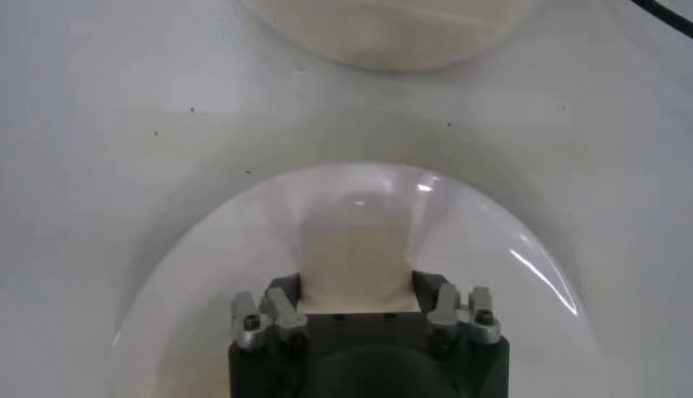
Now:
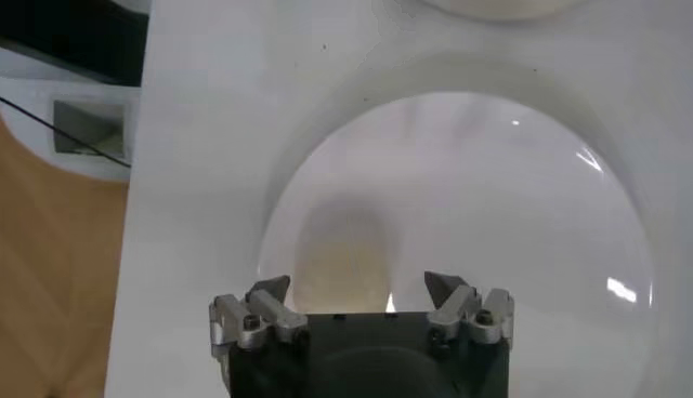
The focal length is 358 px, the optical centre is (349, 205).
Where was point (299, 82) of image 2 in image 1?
[159, 159]
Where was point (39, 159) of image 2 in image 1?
out of view
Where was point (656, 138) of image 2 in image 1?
[589, 195]
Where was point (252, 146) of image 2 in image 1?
[100, 246]
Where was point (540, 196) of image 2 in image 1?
[468, 277]
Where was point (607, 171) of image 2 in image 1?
[541, 243]
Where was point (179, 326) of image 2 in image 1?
out of view
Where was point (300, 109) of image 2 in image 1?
[162, 193]
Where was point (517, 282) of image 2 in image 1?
hidden
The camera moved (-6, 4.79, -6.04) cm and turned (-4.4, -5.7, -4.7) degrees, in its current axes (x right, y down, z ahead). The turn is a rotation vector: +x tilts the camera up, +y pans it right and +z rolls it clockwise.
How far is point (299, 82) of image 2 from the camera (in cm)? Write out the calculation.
Match in image 1: (159, 159)
Lens distortion: small
Without the rotation = (159, 159) rotated by (4.4, 5.7, 4.7) degrees = (205, 120)
Disparity in x = 205 − 299 = -94 px
Pixels from centre = 205 − 349 = -144 px
Depth = (focal length × move right − pixels from centre × move ahead) ÷ disparity = (358 × (-6) − (-144) × (-6.04)) ÷ (-94) = (-2148 − 869.76) ÷ (-94) = -3017.76 ÷ (-94) = 32.1 cm
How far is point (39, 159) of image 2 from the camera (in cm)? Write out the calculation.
Match in image 1: out of view, so can't triangulate
Depth ≈ 106.6 cm
